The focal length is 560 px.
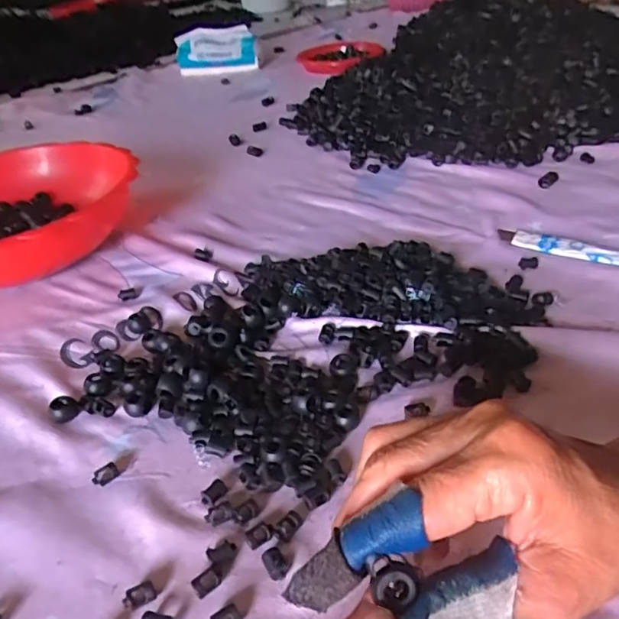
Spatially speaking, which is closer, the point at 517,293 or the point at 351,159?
the point at 517,293

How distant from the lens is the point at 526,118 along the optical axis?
64.3 cm

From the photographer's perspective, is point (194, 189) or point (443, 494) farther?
point (194, 189)

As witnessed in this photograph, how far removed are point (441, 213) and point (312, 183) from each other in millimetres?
156

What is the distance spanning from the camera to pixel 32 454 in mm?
349

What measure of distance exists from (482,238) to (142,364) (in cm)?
30.5

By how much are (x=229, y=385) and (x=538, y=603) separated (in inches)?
8.71

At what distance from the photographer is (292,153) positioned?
693mm

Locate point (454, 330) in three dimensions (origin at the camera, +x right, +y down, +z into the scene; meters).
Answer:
(0.101, 0.015, 0.392)

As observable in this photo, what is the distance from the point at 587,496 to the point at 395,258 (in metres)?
0.275

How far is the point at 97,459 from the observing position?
0.341 m

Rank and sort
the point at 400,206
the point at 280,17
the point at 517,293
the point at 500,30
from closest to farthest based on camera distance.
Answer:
the point at 517,293 → the point at 400,206 → the point at 500,30 → the point at 280,17

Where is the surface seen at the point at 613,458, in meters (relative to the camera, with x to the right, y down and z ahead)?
(0.124, 0.061, 0.229)

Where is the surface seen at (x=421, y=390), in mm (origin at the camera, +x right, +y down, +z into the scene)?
(72, 52, 361)

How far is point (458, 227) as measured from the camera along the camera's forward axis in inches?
20.24

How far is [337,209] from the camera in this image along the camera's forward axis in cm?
57.2

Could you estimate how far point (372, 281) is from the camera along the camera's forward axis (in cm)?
43.4

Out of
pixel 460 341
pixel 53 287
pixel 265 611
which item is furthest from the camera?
pixel 53 287

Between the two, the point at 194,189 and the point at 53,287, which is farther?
the point at 194,189

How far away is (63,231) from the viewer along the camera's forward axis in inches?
18.46

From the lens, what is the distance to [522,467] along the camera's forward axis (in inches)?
7.66

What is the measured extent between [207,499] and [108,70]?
1.065 meters

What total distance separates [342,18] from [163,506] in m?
1.284
